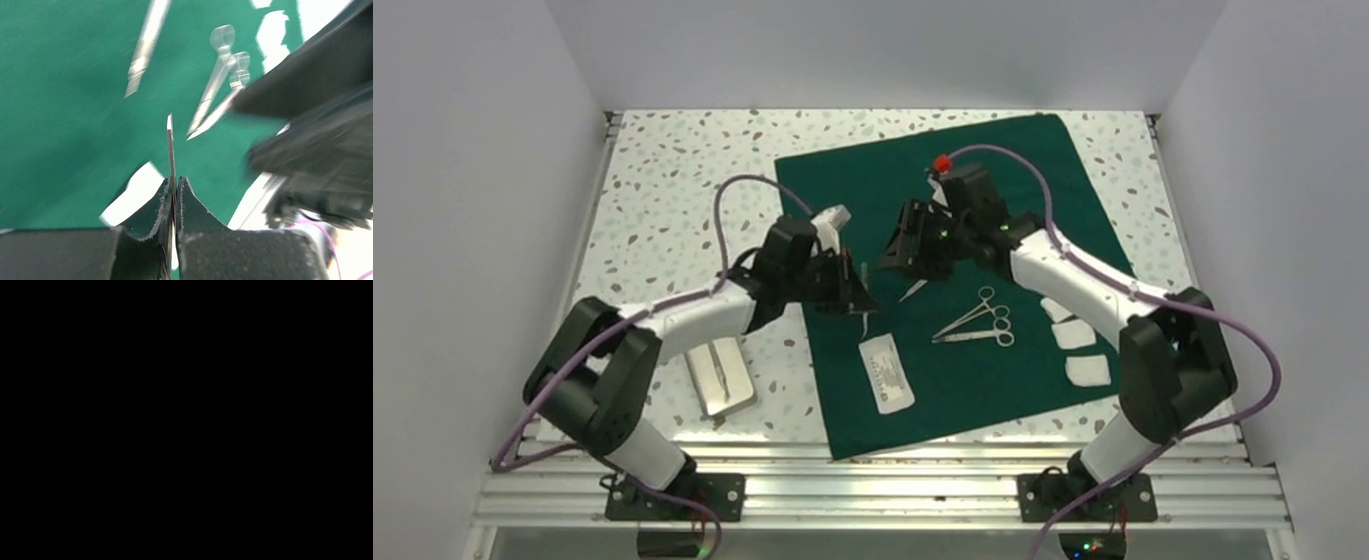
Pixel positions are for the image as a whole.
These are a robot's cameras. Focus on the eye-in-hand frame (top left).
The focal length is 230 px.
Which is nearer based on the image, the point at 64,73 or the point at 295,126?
the point at 295,126

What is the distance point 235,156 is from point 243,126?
4.5 centimetres

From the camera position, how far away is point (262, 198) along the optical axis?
41.2cm

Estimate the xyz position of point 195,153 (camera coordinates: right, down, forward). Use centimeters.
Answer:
(0.6, 1.3, 27.0)

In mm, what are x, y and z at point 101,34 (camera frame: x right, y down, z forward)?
(-70, -85, 178)

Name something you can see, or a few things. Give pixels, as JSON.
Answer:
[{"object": "thin metal strip", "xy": [170, 143]}]

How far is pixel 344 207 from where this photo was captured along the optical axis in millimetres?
390

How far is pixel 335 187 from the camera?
8.8 centimetres

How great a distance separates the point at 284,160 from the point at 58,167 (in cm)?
15.8

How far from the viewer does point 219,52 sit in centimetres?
28.0

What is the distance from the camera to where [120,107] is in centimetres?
19.7

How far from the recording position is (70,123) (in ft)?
0.558

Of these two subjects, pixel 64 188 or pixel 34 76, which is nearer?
pixel 34 76

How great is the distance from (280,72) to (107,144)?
0.471 feet

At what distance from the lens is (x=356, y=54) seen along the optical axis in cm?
11.3

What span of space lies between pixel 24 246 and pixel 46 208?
0.526 ft

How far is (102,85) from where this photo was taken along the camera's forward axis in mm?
184

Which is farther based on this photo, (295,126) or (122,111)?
(122,111)
